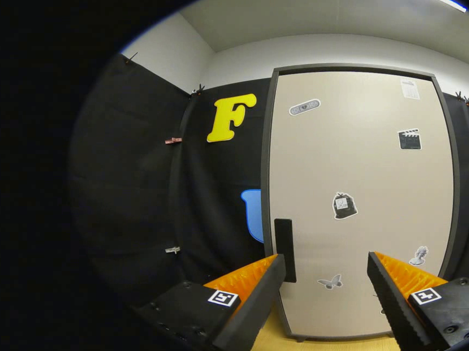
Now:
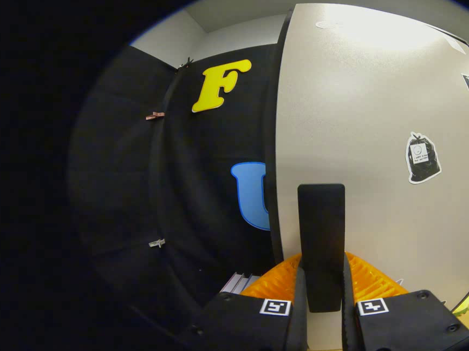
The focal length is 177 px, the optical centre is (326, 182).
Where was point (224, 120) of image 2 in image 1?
[234, 152]
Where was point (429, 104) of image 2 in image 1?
[359, 169]
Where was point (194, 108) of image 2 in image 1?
[208, 139]
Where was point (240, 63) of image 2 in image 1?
[247, 97]
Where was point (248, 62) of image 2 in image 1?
[253, 97]
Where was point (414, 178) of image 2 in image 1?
[337, 216]
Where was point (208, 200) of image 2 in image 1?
[221, 218]
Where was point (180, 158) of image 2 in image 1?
[197, 181]
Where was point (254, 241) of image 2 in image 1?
[258, 254]
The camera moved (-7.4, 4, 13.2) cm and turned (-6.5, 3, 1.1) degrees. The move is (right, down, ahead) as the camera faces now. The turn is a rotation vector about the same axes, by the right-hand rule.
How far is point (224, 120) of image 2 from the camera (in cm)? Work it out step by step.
Same point in image 1: (234, 152)
Lens distortion: too large to triangulate
Depth by eye ≈ 55.8 cm
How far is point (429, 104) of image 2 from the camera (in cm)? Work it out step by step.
Same point in image 1: (359, 169)
Lens distortion: too large to triangulate
Depth by eye ≈ 15.2 cm
